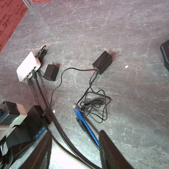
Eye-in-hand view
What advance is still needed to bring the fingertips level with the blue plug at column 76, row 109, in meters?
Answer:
0.139m.
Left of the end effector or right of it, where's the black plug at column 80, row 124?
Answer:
Right.
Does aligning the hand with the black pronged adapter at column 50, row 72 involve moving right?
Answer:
No.
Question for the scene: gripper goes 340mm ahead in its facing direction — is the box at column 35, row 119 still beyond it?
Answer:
No.
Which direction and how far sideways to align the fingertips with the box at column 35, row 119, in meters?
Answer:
0.106m to the left.
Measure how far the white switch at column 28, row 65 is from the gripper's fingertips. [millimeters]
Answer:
339mm.
